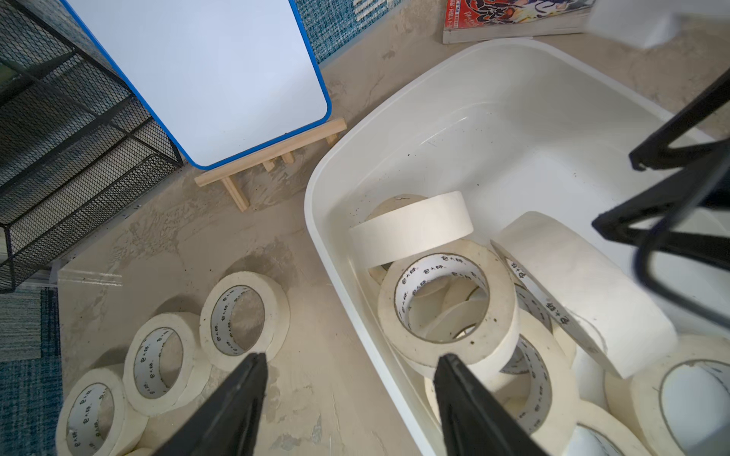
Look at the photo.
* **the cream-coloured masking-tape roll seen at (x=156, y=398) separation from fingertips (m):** 0.384
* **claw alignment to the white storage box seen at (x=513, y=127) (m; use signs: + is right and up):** (+0.213, +0.039)
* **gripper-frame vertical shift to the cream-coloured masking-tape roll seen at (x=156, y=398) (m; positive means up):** -0.252
